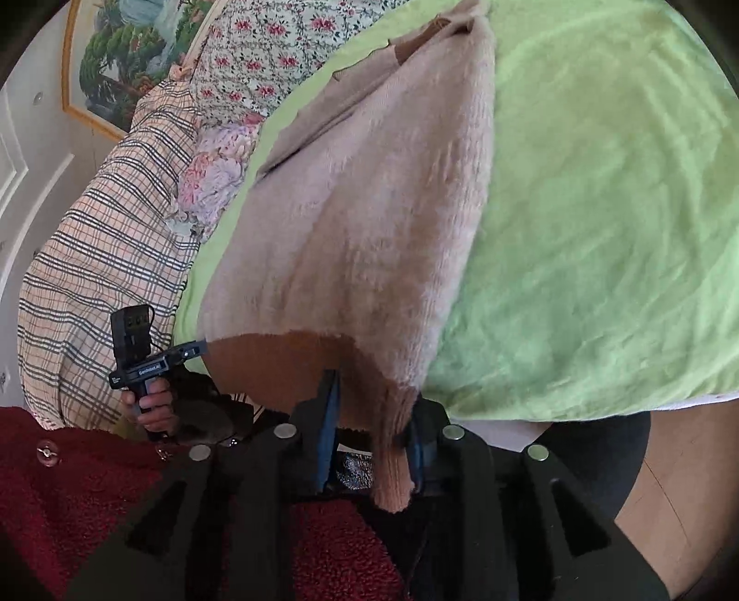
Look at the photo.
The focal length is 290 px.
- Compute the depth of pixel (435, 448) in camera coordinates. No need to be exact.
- Close to 8 cm.
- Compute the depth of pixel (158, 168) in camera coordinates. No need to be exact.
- Close to 65 cm.
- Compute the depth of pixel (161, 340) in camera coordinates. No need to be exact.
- Close to 56 cm.
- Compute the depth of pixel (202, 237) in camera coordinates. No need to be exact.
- Close to 75 cm.
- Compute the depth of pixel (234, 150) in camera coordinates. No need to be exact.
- Close to 73 cm.
